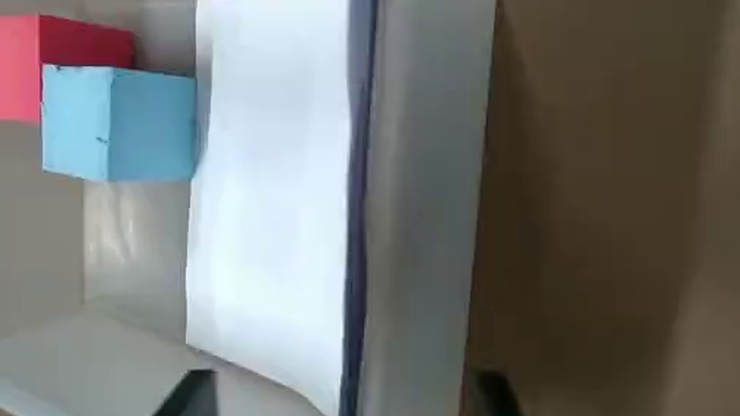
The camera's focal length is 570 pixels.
> If air were blown at the blue cube at (115,123) from the outside inward toward the photo's middle, which way would the blue cube at (115,123) be pushed, left or right?
1) right 2) left
1)
> Would turning the camera right swing it away from or toward the red cube at (24,42)?
1) toward 2) away from
2)
